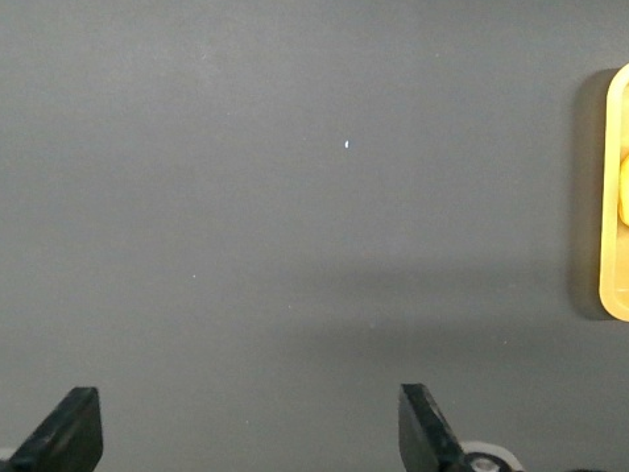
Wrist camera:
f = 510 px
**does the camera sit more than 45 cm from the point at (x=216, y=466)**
Yes

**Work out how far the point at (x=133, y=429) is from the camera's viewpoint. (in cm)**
It's roughly 59.2 cm from the lens.

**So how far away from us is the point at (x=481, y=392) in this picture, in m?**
The camera is 0.588 m from the point at (x=481, y=392).

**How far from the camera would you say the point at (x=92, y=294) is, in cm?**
56.2 cm.

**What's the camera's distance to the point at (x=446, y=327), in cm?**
That's 57.3 cm.

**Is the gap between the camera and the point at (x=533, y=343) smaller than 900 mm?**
Yes

